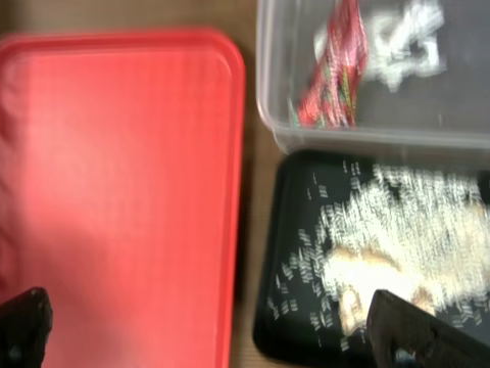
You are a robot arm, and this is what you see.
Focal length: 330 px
Along the direction of approach, how far does the red wrapper @ 334,71 lie ahead of the tips? Roughly is fine.

Looks like 21 centimetres.

Relative to the hand, does the red wrapper @ 334,71 fall on the left or right?

Right!

In the wrist-mounted camera's picture, how far above or below the tool's aim does the red wrapper @ 334,71 appear? Roughly is fine.

Roughly 4 centimetres up.

